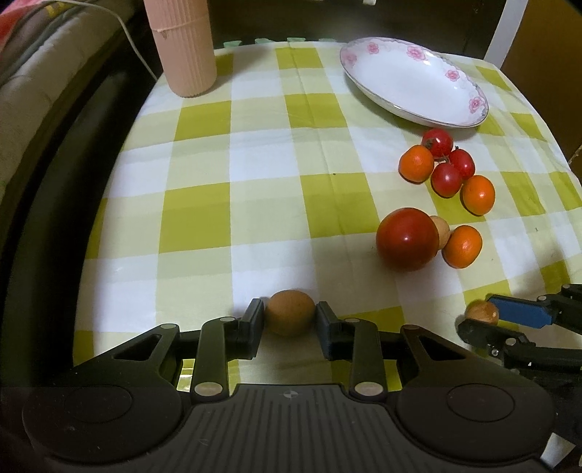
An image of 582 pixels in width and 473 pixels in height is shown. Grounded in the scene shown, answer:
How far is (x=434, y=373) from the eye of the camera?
0.061m

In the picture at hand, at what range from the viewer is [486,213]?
191mm

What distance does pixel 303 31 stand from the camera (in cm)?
30.2

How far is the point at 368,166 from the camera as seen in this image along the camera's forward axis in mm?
218

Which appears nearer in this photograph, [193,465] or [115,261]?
[193,465]

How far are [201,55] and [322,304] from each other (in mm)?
256

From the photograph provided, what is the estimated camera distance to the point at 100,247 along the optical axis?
179mm

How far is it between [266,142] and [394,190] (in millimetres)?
117

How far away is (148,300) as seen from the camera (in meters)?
0.166

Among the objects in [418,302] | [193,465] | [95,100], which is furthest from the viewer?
[95,100]

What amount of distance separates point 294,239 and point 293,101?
0.155 m

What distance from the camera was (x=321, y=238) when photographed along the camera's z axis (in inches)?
7.47

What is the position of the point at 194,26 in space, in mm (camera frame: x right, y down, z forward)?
(-87, -202, 178)

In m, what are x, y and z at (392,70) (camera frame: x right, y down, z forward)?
(0.130, -0.219, 0.272)

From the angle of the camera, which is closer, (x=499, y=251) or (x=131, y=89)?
(x=499, y=251)

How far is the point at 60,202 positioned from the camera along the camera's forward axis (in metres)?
0.161

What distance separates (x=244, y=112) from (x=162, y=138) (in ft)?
0.278
